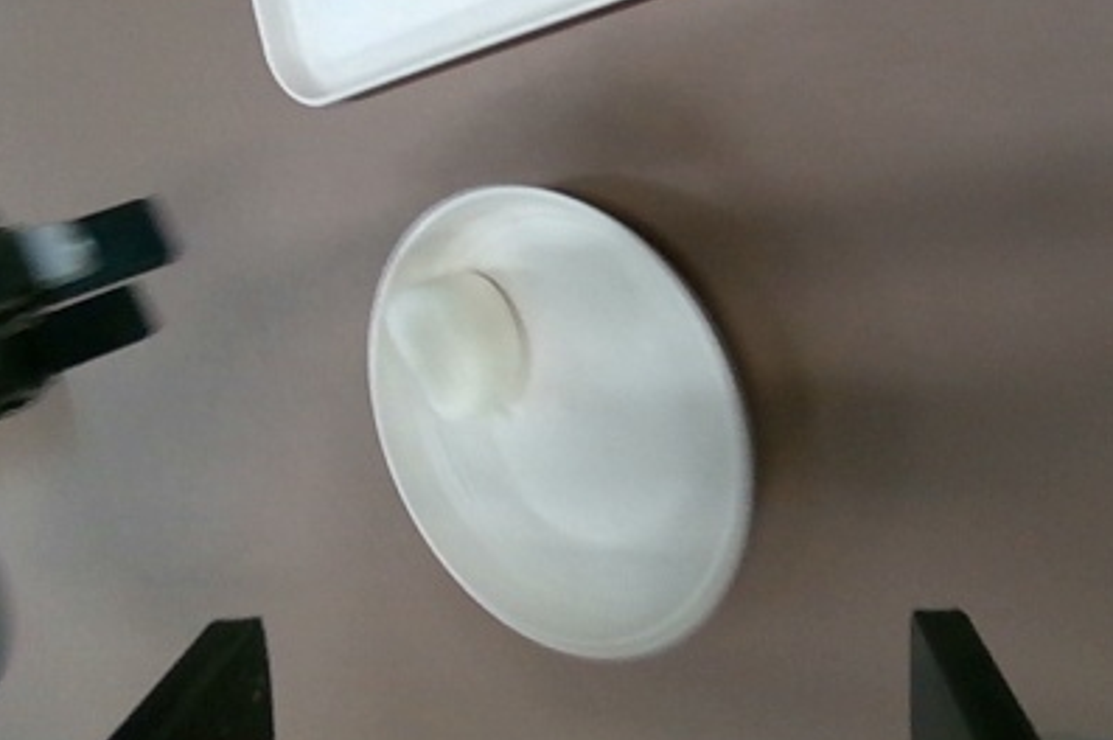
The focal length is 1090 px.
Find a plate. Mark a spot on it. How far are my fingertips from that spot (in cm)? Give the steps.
Where the fingertips would meet: at (591, 632), depth ≈ 16.4 cm
Plate: at (601, 469), depth ≈ 43.2 cm
Ahead = object depth − fingertip depth = 43.2 − 16.4 = 26.8 cm
Right of the fingertips ≈ -1.4 cm
Down from the fingertips ≈ 3.3 cm
Straight-line distance = √(ahead² + right² + down²) = √(26.8² + (-1.4)² + 3.3²) = 27.0 cm
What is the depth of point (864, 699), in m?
0.396
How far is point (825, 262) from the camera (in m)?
0.374
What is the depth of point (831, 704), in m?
0.406
